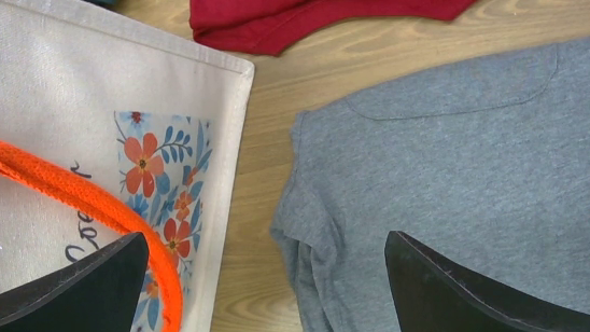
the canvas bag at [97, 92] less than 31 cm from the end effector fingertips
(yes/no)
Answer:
Yes
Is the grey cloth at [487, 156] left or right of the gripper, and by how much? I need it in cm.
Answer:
right 15
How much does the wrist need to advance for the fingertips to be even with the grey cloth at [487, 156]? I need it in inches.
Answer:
5
